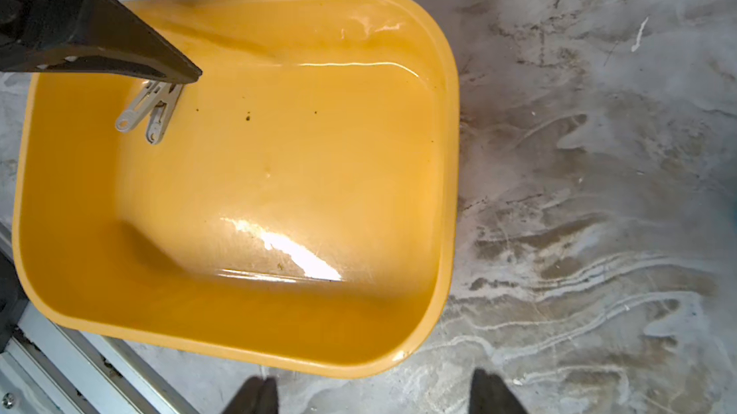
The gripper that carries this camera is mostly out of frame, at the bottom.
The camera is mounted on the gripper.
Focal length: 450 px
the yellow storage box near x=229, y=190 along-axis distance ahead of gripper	7.1 inches
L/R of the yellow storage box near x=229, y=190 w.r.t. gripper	left
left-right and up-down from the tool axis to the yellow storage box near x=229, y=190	left 3.8 inches, down 2.5 inches
